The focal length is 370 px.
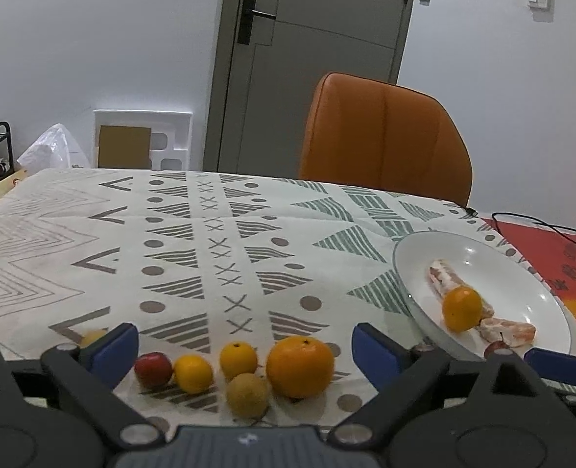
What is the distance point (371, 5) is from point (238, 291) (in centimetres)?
167.5

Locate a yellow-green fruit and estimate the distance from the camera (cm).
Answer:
[248,394], 19.0 cm

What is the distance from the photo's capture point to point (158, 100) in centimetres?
147.3

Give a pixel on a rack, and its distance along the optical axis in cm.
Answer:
(5,145), 132.5 cm

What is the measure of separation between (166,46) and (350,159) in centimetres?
109.6

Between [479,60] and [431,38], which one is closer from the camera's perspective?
[479,60]

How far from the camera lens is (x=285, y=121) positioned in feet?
5.418

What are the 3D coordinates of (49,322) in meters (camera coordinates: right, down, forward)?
(-0.164, 0.062, 0.208)

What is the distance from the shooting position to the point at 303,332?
267mm

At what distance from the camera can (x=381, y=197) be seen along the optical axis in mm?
535

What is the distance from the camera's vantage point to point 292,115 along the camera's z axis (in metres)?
1.646

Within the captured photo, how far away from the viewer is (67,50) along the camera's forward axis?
1240 millimetres

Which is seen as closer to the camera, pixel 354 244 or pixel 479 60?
pixel 354 244

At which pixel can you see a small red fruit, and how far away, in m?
(152, 369), 0.190 m

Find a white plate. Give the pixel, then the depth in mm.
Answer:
(539,301), 321 mm

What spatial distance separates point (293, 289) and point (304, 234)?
0.104 m

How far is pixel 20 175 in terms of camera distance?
132.8 cm

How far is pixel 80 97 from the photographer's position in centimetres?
136.4

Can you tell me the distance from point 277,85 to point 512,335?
4.961 feet

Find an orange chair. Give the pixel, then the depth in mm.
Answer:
(386, 139), 816 mm

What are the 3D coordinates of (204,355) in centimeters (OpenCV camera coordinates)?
(-5.4, 8.0, 22.7)

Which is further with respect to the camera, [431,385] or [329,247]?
[329,247]
